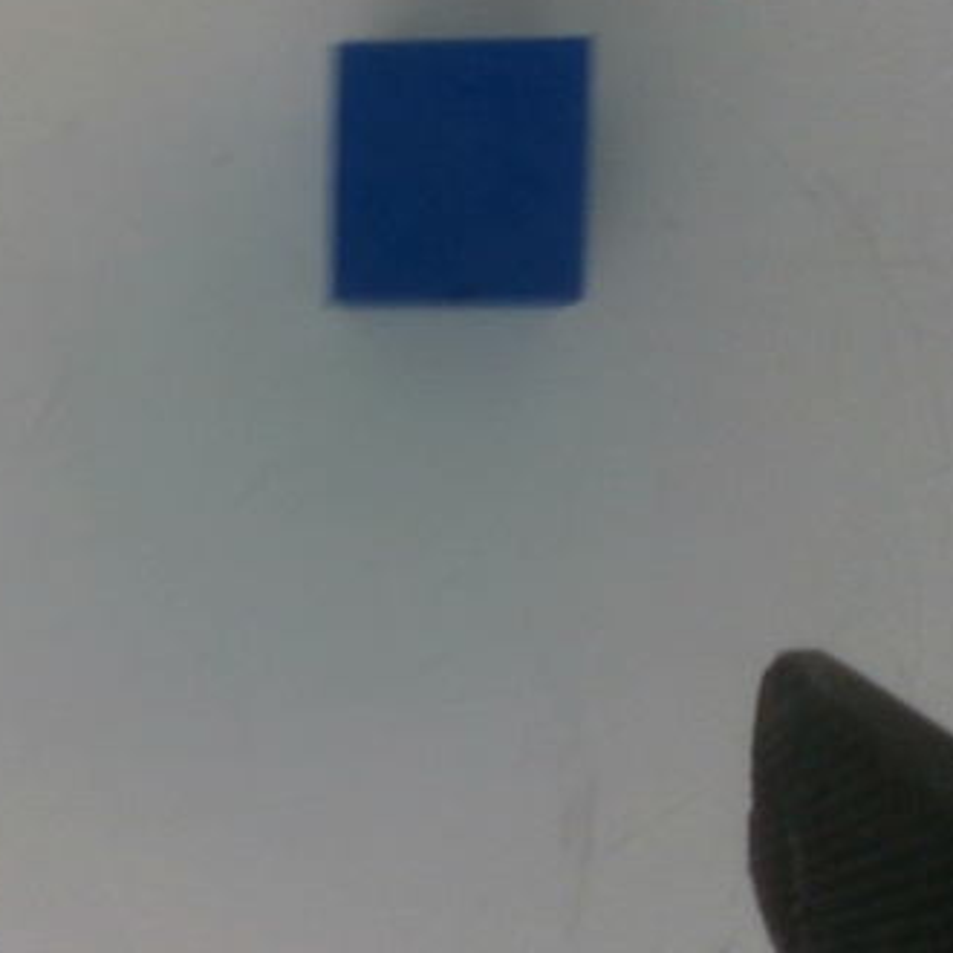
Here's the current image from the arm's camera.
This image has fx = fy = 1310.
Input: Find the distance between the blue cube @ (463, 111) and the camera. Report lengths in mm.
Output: 249 mm
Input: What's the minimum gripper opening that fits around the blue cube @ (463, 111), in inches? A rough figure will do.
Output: 2 in
